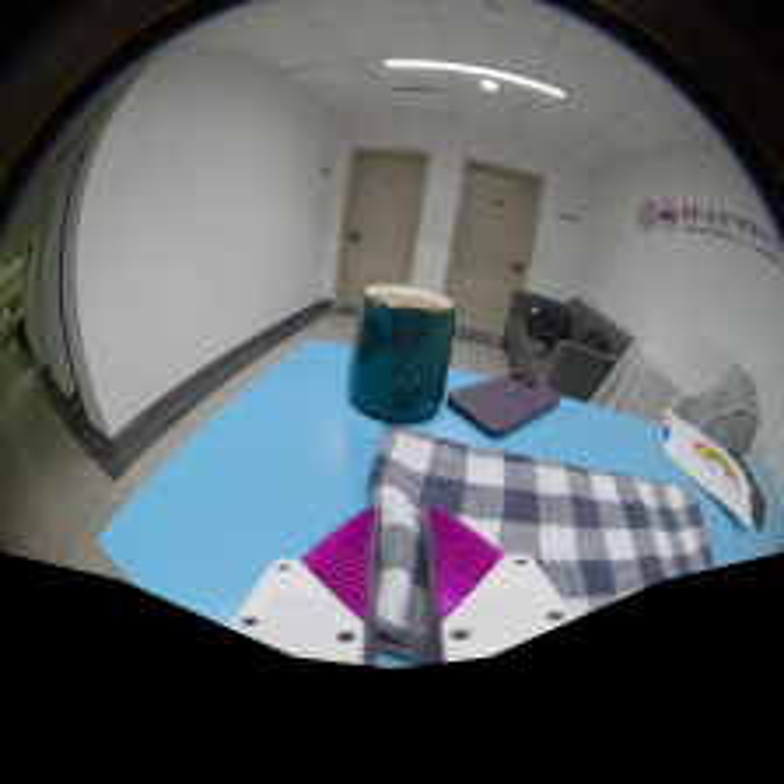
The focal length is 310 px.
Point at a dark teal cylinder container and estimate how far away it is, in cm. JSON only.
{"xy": [404, 351], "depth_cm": 26.6}
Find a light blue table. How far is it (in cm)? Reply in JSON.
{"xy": [246, 474], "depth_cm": 21.5}
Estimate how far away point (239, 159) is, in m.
1.49
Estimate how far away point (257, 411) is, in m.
0.29
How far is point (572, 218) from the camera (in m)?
2.67
